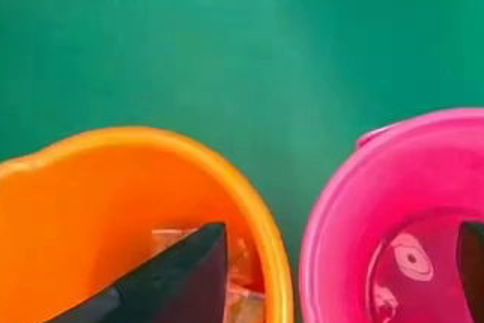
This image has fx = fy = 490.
Measured sideways from the fingers, the position of the pink bucket at column 417, row 301 is 6.0 cm right.
Aligning the TCP with the orange bucket at column 102, row 233 requires a shift to the left.
Looking down the gripper's axis, the fingertips are behind the pink bucket at column 417, row 301 by 16.0 cm.
The axial distance from the jaws to the orange bucket at column 102, row 233 is 15.7 cm.
The TCP, moving up or down in the tool frame to center on the pink bucket at column 417, row 301, needs to go 13.5 cm down.
